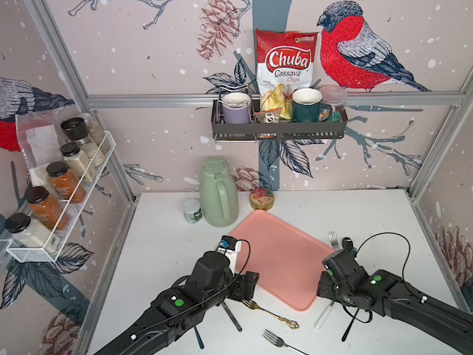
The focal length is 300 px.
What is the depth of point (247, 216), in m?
1.16
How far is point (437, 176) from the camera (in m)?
1.16
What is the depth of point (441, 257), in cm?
109.3
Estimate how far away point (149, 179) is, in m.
1.22
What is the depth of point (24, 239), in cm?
62.2
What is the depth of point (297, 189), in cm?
125.3
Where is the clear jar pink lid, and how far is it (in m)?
(334, 98), 0.858 m
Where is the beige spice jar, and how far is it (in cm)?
(75, 159), 77.0 cm
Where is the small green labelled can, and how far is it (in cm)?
(193, 212), 110.7 cm
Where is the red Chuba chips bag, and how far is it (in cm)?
(288, 59), 80.6 cm
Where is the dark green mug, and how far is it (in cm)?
(307, 105), 80.7 cm
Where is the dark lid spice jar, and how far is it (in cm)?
(75, 128), 79.7 cm
